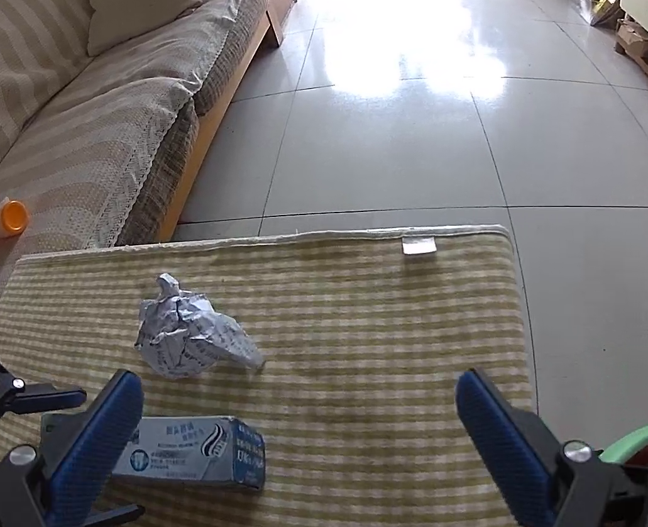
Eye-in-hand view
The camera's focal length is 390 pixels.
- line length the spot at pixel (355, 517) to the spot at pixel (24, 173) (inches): 35.9
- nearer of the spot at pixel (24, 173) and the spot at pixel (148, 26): spot at pixel (24, 173)
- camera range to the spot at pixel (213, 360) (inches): 9.3
